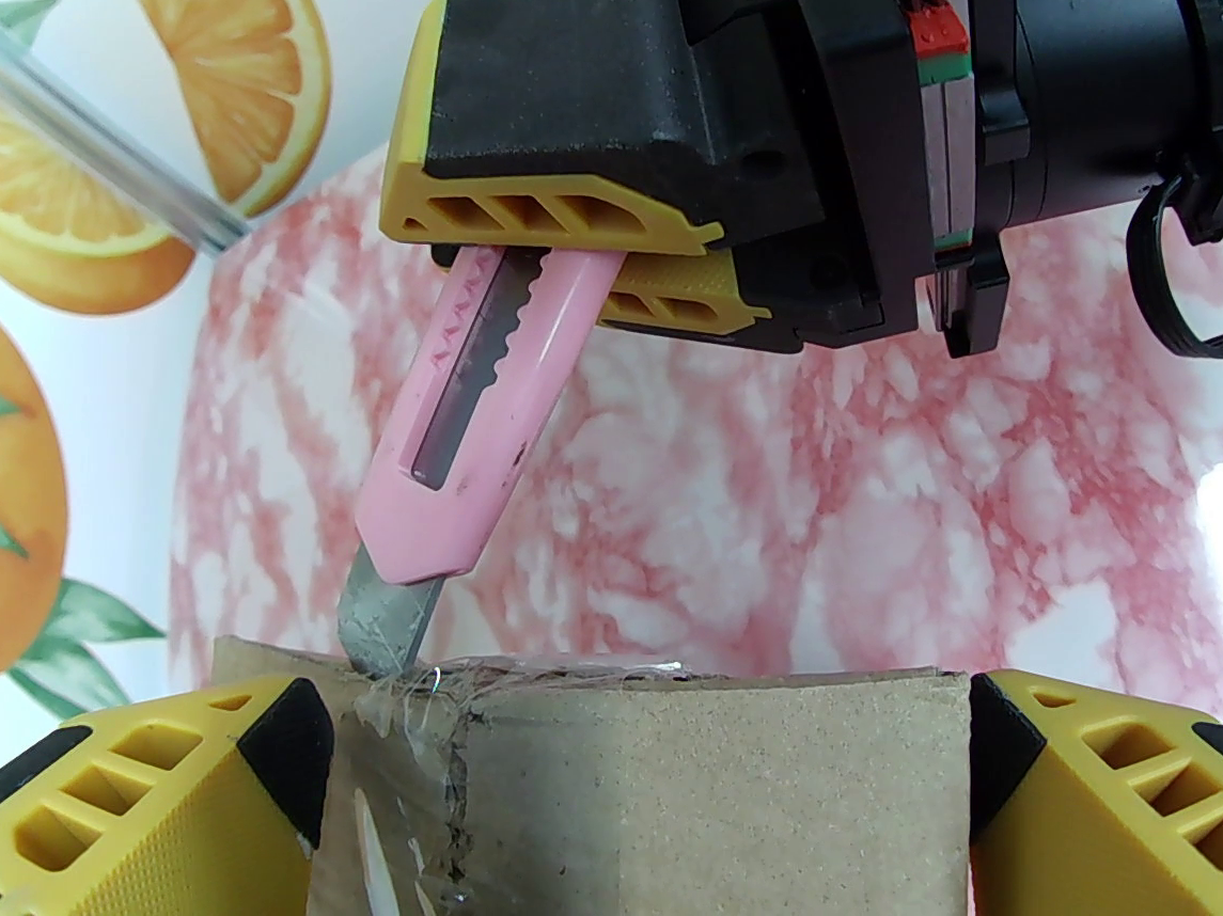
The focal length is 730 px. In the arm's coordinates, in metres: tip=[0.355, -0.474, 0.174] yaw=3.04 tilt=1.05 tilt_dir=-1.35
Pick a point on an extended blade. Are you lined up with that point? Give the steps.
Extended blade: at (381, 612)
Spot straight below the gripper: (597, 704)
Gap right in the picture ≈ -0.036 m
Gap up in the picture ≈ 0.014 m
Picture right, in the arm's axes = (cos(yaw), sin(yaw)) = (cos(3.04), sin(3.04)) = (-0.995, 0.101)
Picture up, in the arm's axes = (-sin(yaw), cos(yaw)) = (-0.101, -0.995)
Move = gap right × picture right + gap up × picture up = -0.036 × (-0.995, 0.101) + 0.014 × (-0.101, -0.995) = (0.034, -0.018) m
Target = tip + move = (0.355, -0.474) + (0.034, -0.018) = (0.389, -0.492) m
Length of the move = √(0.034² + (-0.018)²) = 0.038 m
Lined up (within 0.02 m)? 0.038 ≥ 0.02, so no
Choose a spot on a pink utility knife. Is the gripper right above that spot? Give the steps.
Pink utility knife: at (471, 421)
Spot straight below the gripper: (597, 704)
Gap right in the picture ≈ -0.015 m
Gap up in the picture ≈ 0.042 m
Picture right, in the arm's axes = (cos(yaw), sin(yaw)) = (cos(3.04), sin(3.04)) = (-0.995, 0.101)
Picture up, in the arm's axes = (-sin(yaw), cos(yaw)) = (-0.101, -0.995)
Move = gap right × picture right + gap up × picture up = -0.015 × (-0.995, 0.101) + 0.042 × (-0.101, -0.995) = (0.011, -0.043) m
Target = tip + move = (0.355, -0.474) + (0.011, -0.043) = (0.366, -0.517) m
Length of the move = √(0.011² + (-0.043)²) = 0.044 m
Lined up (within 0.02 m)? 0.044 ≥ 0.02, so no
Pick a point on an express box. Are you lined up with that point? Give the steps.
Express box: at (665, 785)
Spot straight below the gripper: (597, 704)
Gap right in the picture ≈ 0.017 m
Gap up in the picture ≈ -0.009 m
Picture right, in the arm's axes = (cos(yaw), sin(yaw)) = (cos(3.04), sin(3.04)) = (-0.995, 0.101)
Picture up, in the arm's axes = (-sin(yaw), cos(yaw)) = (-0.101, -0.995)
Move = gap right × picture right + gap up × picture up = 0.017 × (-0.995, 0.101) + (-0.009) × (-0.101, -0.995) = (-0.016, 0.011) m
Target = tip + move = (0.355, -0.474) + (-0.016, 0.011) = (0.339, -0.463) m
Length of the move = √((-0.016)² + 0.011²) = 0.019 m
Lined up (within 0.02 m)? 0.019 < 0.02, so yes
